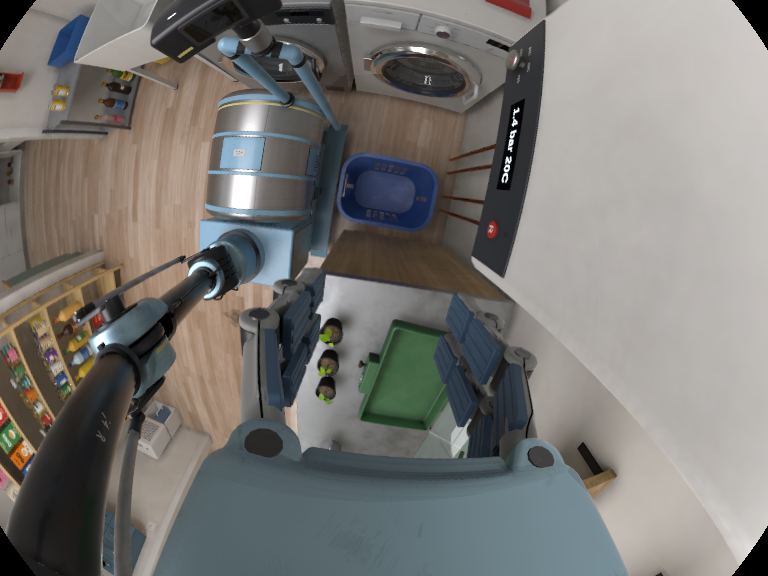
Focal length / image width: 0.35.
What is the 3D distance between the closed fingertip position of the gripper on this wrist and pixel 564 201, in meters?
0.200

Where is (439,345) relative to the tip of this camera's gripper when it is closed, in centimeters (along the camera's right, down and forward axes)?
(3.5, 1.3, 1.9)

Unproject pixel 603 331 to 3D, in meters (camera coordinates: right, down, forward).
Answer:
(0.153, 0.030, 0.145)

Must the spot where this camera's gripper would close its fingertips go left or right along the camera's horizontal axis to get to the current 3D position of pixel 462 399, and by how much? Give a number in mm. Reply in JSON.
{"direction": "right", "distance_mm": 37}

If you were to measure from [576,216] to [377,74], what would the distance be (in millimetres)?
1085

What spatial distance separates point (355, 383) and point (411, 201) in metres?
1.049

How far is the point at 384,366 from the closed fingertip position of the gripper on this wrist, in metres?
0.647

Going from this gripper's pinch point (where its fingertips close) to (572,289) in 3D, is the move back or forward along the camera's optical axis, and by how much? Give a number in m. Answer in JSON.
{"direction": "forward", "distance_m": 0.037}

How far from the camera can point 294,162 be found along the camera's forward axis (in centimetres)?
81.0

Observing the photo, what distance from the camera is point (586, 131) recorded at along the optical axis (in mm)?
163

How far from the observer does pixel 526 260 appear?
0.258 m

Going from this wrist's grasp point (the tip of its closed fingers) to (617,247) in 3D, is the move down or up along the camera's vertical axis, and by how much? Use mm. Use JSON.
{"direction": "up", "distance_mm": 52}

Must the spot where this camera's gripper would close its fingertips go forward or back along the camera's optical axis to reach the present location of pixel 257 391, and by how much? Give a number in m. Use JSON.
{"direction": "back", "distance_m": 0.089}

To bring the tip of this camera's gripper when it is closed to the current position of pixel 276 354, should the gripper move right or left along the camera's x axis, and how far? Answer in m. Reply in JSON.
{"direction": "left", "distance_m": 0.031}

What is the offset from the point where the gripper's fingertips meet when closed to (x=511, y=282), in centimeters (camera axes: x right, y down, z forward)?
(14.3, -3.0, 13.6)

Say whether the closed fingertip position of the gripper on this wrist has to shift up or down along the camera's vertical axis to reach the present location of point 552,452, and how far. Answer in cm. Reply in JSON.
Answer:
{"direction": "down", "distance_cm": 1.7}

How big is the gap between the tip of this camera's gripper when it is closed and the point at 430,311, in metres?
0.580

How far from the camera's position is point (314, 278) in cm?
13.4

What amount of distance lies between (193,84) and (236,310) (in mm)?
1569

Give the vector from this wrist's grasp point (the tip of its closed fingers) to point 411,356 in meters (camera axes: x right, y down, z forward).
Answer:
(0.078, 0.171, 0.606)
